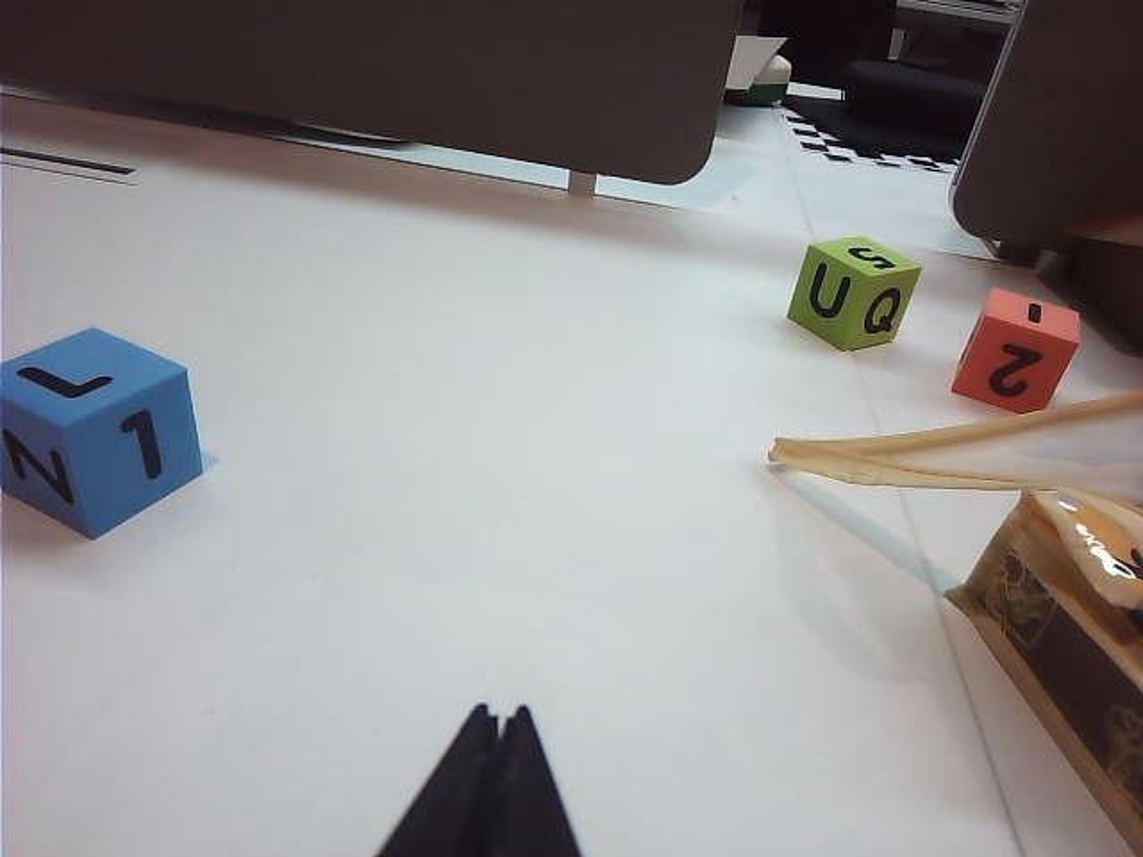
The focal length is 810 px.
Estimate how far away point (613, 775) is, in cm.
24.6
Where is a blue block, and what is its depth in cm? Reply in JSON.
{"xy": [91, 429], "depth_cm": 27.9}
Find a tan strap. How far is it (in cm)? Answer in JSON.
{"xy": [858, 459], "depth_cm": 39.0}
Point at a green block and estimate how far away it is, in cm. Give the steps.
Pixel: (854, 291)
Opposite edges: (799, 274), (905, 312)
Size in pixels = √((905 - 799)² + (312 - 274)²) = 113 px
Actual size ≈ 7.1 cm
Depth = focal length × actual size / size in pixels = 810 × 7.1 / 113 = 50.9 cm
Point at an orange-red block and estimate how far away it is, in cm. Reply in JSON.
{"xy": [1017, 349], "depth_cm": 46.1}
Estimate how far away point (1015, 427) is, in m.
0.449
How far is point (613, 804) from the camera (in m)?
0.238
